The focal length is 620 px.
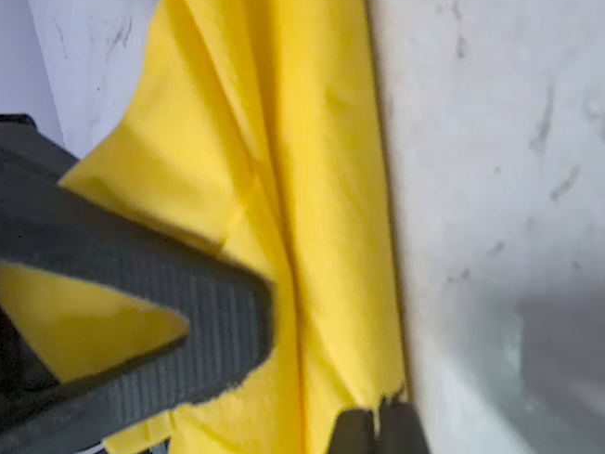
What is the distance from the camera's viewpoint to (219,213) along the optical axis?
0.118 metres

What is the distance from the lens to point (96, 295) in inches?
5.26

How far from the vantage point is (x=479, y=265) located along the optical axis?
0.093 meters

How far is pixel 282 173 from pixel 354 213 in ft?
0.050

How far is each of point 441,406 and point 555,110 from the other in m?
0.065

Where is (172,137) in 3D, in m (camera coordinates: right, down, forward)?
(-0.023, -0.016, 0.115)

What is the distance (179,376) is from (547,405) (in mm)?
67

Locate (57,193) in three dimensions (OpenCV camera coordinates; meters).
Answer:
(-0.046, -0.007, 0.128)

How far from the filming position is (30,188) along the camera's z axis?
127 millimetres

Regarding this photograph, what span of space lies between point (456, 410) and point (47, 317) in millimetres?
82

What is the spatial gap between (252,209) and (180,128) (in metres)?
0.019

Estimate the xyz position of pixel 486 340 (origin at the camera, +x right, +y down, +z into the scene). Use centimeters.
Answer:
(2.8, 1.5, 9.8)

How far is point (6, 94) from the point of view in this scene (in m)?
0.645

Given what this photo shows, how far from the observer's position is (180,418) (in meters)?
0.141

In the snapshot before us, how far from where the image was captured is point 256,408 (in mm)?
132

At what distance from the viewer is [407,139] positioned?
98 millimetres

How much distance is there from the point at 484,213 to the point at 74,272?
75 mm

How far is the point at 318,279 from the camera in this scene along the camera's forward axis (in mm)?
115
